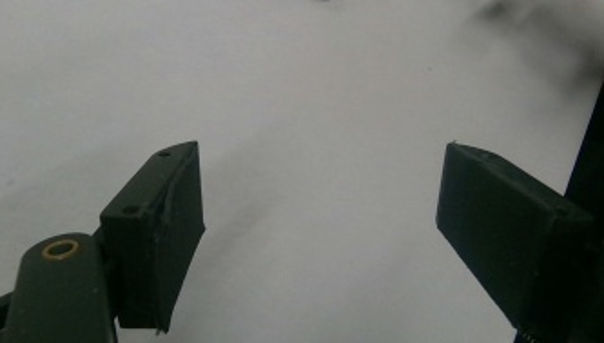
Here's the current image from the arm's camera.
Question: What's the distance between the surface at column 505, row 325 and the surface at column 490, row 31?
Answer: 225 mm

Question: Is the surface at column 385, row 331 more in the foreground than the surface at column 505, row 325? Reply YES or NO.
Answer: YES

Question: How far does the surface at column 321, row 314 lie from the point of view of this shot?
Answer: 154 mm

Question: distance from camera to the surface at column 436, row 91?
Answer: 248 mm

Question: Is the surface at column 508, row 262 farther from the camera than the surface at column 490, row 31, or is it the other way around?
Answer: the surface at column 490, row 31

